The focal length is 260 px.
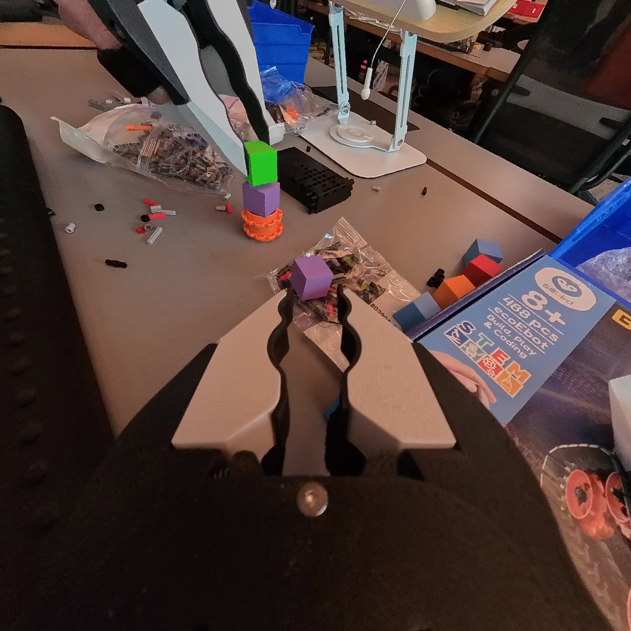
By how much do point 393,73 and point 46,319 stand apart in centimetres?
354.2

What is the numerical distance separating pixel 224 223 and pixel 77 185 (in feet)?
0.553

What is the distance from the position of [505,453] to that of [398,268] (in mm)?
241

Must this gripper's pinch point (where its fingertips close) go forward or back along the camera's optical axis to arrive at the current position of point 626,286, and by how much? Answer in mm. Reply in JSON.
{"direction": "forward", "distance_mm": 102}

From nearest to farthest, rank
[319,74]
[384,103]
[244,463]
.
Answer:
[244,463] < [384,103] < [319,74]

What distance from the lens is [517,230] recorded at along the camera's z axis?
1.171 feet

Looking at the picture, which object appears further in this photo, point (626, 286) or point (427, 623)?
point (626, 286)

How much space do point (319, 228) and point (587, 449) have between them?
274 millimetres

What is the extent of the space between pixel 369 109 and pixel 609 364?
0.624 meters

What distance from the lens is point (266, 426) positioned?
0.068 m

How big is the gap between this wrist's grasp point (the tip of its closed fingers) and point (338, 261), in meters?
0.120

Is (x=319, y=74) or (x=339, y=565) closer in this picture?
(x=339, y=565)

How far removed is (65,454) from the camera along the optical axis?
0.135 metres

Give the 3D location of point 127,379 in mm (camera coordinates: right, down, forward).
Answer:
(-128, 43, 180)

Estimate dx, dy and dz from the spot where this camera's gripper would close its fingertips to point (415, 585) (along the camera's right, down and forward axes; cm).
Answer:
(1.4, 5.5, -11.3)

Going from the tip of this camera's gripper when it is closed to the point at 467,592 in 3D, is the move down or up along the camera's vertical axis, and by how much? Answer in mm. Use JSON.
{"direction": "down", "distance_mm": 56}

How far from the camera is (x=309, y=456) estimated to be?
0.168 meters

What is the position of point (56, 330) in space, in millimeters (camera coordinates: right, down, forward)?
(-171, 10, 175)

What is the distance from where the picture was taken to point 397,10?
0.916 ft

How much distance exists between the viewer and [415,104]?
5.509ft

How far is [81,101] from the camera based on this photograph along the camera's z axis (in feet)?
1.341

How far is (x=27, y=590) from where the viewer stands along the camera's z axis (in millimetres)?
107

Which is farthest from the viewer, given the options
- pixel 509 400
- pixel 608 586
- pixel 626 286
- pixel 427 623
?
pixel 626 286

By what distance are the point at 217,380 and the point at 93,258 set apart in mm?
241

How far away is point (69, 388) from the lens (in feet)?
0.508

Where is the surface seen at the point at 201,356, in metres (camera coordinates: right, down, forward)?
(-0.037, 0.014, 0.087)
